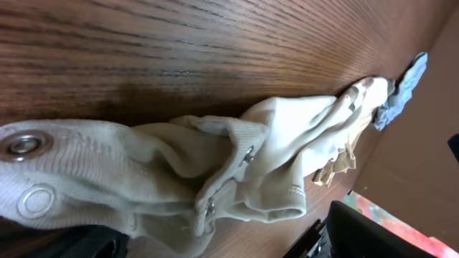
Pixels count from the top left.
Distance from the claw tips to the white cloth at 147,179 is estimated at 1.4 in.
Distance from the claw tips to the metal snap at 27,143 is estimated at 2.7 in.
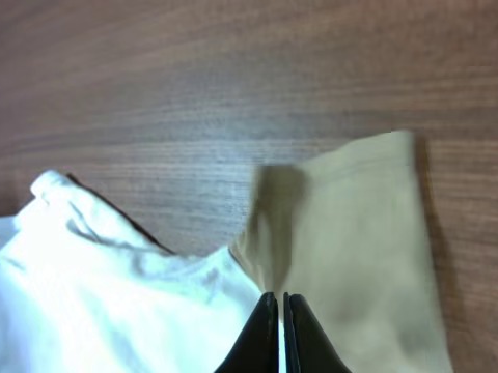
Distance from the claw tips to the white cloth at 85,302 is estimated at 6.9 in.
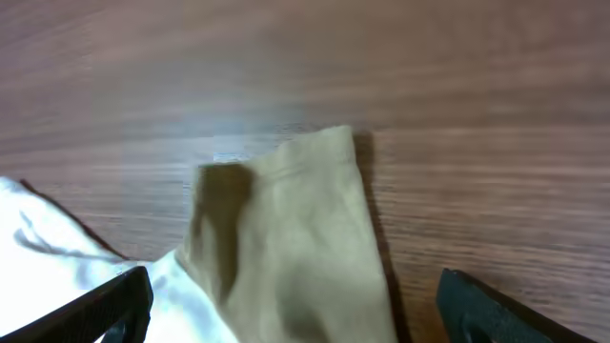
Distance from the claw tips to the white cloth at 55,263 is estimated at 6.2 in.
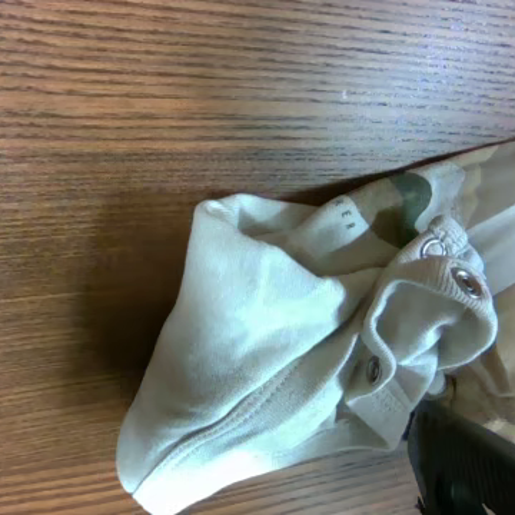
Distance from the claw tips to the metal snap at 375,371 is estimated at 3.4 in.
